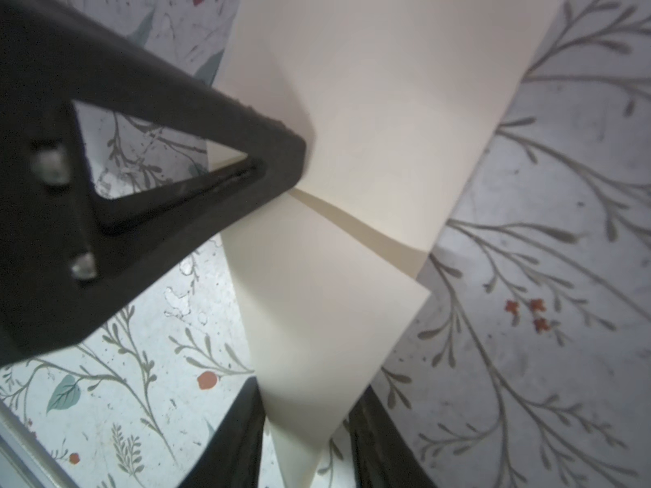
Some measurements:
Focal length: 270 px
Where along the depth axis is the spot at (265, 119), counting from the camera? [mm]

74 mm

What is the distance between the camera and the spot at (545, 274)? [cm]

8.3 cm

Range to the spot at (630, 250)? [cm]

7.8 cm

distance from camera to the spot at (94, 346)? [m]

0.132 m

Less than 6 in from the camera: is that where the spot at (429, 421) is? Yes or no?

Yes

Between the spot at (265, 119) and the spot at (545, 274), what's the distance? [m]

0.090 m

